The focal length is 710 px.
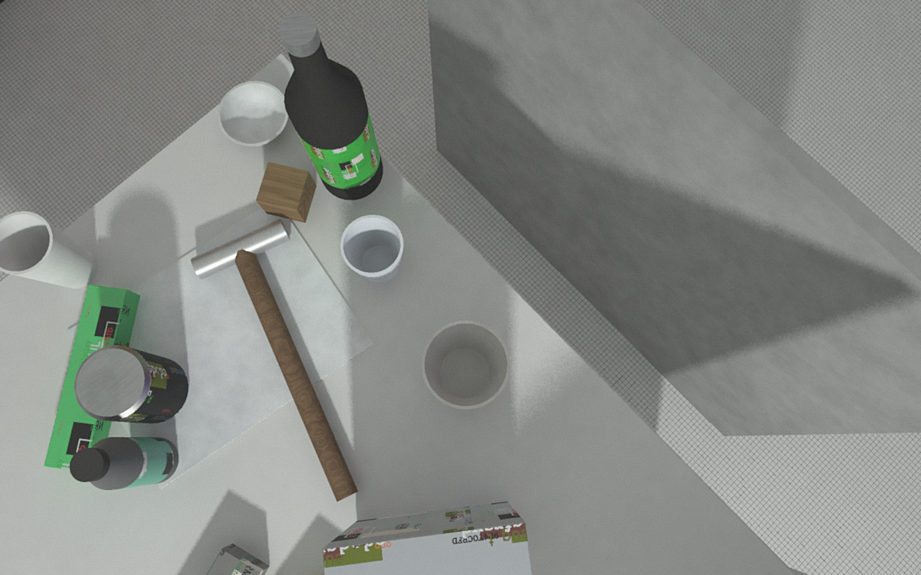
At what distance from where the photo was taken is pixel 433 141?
64.53 inches

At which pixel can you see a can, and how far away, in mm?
(130, 386), 687 mm

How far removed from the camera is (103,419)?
2.239 ft

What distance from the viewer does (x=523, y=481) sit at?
77.9 cm

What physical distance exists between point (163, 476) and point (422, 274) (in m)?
0.355

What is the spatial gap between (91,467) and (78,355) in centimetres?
18.3

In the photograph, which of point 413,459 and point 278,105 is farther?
point 278,105

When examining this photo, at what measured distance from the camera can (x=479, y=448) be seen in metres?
0.786

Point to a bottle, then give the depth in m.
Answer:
(125, 462), 0.664 m

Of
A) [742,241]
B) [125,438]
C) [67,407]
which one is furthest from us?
[742,241]

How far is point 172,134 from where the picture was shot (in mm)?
1638

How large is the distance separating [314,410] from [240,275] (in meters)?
0.179

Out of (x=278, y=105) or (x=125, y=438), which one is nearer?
(x=125, y=438)

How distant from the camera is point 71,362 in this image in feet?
2.512

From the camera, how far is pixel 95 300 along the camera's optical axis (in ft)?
2.561

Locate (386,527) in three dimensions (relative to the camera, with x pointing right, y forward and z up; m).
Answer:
(-0.070, 0.668, -0.227)

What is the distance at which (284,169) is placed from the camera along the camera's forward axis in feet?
2.628

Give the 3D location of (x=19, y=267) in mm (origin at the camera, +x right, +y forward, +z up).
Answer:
(-468, 751, 22)

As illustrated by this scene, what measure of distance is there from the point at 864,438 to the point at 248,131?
4.547 feet
